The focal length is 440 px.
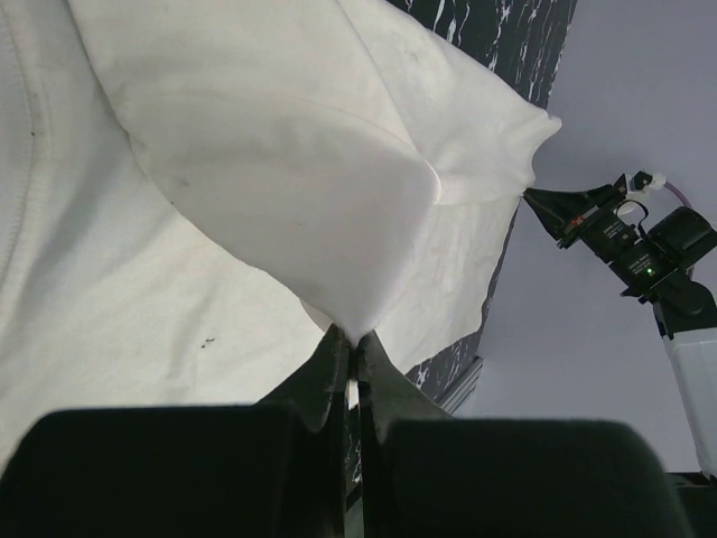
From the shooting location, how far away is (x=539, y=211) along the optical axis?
0.644 m

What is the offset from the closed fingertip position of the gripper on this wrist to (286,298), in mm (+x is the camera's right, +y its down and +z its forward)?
(-49, -2, 154)

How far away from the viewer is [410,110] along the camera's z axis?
0.335m

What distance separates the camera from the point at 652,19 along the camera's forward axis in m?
0.599

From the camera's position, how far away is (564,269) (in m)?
0.754

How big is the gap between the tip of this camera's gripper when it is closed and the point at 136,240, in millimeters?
118

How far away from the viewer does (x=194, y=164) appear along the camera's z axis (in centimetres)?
17.6

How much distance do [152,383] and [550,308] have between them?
719 mm

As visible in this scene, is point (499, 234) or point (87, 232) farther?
point (499, 234)

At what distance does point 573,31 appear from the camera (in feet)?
2.129

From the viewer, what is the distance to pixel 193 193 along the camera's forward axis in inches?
6.95

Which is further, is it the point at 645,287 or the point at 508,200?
the point at 508,200

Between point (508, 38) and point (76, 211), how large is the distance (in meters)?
0.441

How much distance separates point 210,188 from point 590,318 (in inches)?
29.59

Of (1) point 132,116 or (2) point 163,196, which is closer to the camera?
(1) point 132,116

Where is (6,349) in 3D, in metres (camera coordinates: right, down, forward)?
(-0.141, 0.030, 0.172)

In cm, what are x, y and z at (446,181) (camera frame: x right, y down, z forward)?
(8.5, -9.1, 43.1)

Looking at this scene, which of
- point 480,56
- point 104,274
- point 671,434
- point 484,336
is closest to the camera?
point 104,274

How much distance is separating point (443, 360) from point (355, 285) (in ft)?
1.863

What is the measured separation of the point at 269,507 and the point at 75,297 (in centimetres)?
19.3

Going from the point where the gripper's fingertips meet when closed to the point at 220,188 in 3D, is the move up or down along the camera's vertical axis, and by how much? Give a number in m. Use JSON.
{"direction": "up", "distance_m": 0.053}

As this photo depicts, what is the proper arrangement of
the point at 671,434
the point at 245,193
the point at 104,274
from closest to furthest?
the point at 245,193, the point at 104,274, the point at 671,434

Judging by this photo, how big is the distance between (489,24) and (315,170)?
0.336m

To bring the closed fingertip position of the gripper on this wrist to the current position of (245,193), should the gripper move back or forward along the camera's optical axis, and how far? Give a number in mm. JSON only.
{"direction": "forward", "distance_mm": 19}

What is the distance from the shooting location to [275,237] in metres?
0.159

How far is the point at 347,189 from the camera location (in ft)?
0.555

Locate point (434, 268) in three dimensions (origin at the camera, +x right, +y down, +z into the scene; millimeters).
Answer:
(85, -6, 502)
